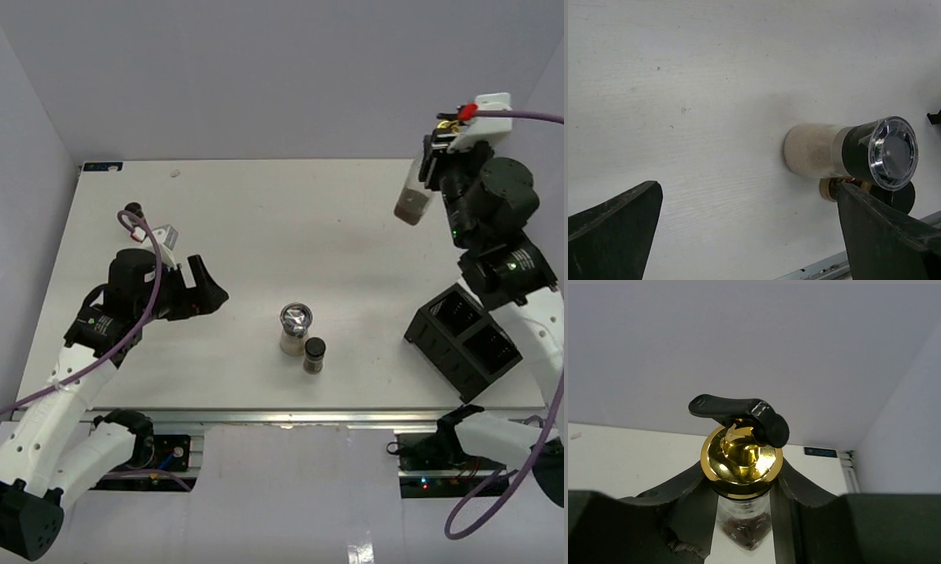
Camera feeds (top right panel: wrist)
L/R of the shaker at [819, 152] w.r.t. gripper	right
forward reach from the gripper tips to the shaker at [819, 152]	4.8 inches
